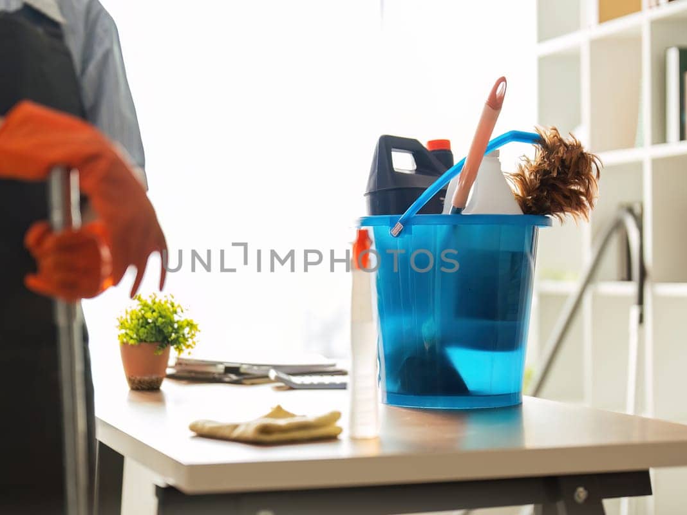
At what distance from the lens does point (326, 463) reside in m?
0.91

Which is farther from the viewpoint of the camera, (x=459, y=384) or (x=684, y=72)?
(x=684, y=72)

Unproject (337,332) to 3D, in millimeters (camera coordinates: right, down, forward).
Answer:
(-19, 239, 3120)

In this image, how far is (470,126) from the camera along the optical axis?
3.35m

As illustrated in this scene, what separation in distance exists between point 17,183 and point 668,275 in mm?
1992

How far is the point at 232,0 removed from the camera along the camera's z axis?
2.95 metres

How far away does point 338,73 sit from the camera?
3158mm

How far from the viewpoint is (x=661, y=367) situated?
2618 mm

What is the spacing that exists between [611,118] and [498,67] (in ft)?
2.27

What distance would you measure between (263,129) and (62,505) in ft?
6.83

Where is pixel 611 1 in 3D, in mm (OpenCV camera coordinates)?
(776, -740, 2856)

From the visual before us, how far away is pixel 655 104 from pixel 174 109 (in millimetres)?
1339

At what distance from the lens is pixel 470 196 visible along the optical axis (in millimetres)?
1345

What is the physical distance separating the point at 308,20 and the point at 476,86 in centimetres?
66

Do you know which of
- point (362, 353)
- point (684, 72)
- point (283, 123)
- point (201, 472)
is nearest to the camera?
point (201, 472)

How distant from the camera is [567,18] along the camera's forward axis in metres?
3.16

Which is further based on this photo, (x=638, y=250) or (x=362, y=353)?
(x=638, y=250)

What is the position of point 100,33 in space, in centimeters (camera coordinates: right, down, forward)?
(-28, -26, 112)

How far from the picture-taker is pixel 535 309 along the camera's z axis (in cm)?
321

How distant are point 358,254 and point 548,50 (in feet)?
7.29

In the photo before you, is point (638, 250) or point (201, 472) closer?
point (201, 472)

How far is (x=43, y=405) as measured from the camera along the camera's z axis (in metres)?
0.99

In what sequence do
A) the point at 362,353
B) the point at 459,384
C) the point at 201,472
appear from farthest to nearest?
the point at 459,384 → the point at 362,353 → the point at 201,472
